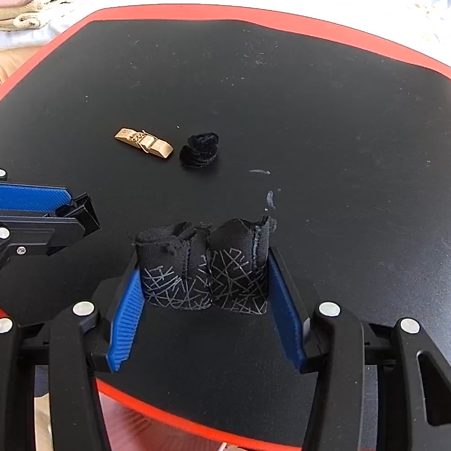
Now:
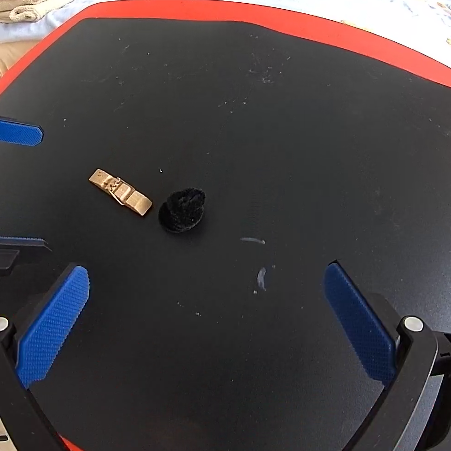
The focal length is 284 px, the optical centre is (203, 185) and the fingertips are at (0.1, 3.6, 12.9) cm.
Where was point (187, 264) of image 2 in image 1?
[206, 191]
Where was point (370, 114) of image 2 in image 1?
[349, 85]
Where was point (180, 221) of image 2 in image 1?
[200, 155]
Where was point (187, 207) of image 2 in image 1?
[205, 143]
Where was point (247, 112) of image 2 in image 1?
[246, 85]
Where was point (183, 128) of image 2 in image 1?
[193, 96]
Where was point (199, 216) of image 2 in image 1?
[215, 151]
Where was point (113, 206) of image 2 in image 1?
[139, 154]
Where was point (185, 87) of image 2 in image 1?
[192, 68]
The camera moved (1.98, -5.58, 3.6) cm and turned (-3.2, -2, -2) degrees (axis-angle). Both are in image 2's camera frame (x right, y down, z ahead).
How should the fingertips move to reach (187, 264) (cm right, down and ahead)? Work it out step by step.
Same point in image 1: (206, 191)
Lens distortion: small
With the camera's turn undone = (206, 191) rotated by (3.2, 2, 2) degrees = (216, 175)
Parallax in y = 175 − 264 = -89 px
Pixels from centre = 175 − 185 = -10 px
Depth = (focal length × move down − pixels from centre × move ahead) ÷ parallax = (284 × (-5.58) − (-10) × 3.6) ÷ (-89) = (-1584.72 − (-36)) ÷ (-89) = -1548.72 ÷ (-89) = 17.4 cm
Right of the camera = (x − centre x) × depth ÷ focal length = (187 − 203) × 17.4 ÷ 284 = -1.0 cm
Down from the camera = (y − centre y) × depth ÷ focal length = (264 − 185) × 17.4 ÷ 284 = 4.8 cm
Offset = (right, down, depth) − fingertips = (-1.0, 4.8, 17.4) − (0.1, 3.6, 12.9) = (-1.1, 1.2, 4.5) cm
If I closed now, would that point be between the fingertips? no
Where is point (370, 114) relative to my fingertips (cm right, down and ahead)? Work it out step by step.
Same point in image 1: (349, 85)
Lens distortion: too large to triangulate
Depth by eye ≈ 22.5 cm
Right of the camera ≈ 15.5 cm
Down from the camera ≈ -6.6 cm
Offset = (right, down, depth) − fingertips = (15.5, -6.6, 22.5) − (0.1, 3.6, 12.9) = (15.4, -10.2, 9.6) cm
If I closed now, would that point be between the fingertips? no
